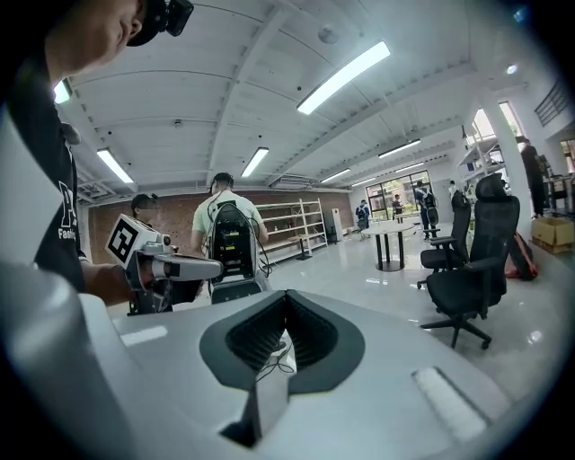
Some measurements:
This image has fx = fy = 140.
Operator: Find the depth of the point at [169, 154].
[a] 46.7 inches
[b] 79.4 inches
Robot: [b]
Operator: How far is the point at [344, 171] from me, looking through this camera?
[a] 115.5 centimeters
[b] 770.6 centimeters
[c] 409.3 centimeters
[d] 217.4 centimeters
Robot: [c]
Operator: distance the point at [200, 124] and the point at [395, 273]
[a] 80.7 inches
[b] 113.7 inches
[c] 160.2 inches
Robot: [c]
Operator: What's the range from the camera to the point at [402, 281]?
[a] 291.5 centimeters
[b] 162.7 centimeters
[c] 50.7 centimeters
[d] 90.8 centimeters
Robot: [b]
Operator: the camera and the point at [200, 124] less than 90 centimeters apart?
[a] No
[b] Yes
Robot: [a]
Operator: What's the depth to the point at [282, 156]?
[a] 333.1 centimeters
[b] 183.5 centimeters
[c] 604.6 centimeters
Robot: [a]
